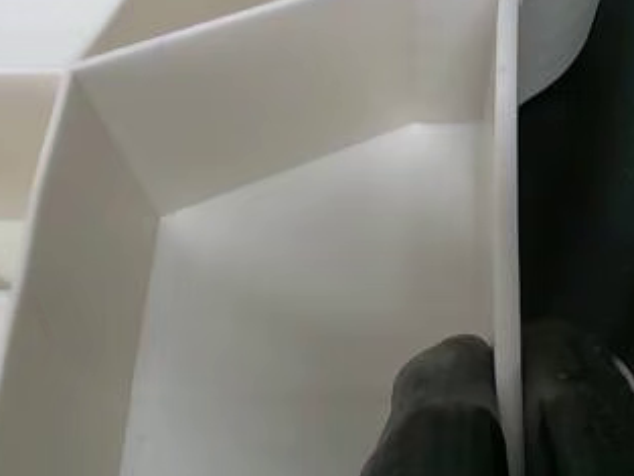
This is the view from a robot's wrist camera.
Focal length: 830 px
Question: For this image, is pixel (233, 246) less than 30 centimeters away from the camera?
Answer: Yes.

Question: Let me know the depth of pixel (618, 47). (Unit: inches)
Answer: I'd estimate 7.8 inches.

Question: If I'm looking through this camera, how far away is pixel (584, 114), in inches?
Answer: Somewhere near 7.4 inches.

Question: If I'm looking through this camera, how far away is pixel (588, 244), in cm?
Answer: Around 17.3 centimeters.

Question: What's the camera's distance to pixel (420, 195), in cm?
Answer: Close to 18.2 centimeters.

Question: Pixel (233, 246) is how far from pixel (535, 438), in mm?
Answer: I'd say 116 millimeters.

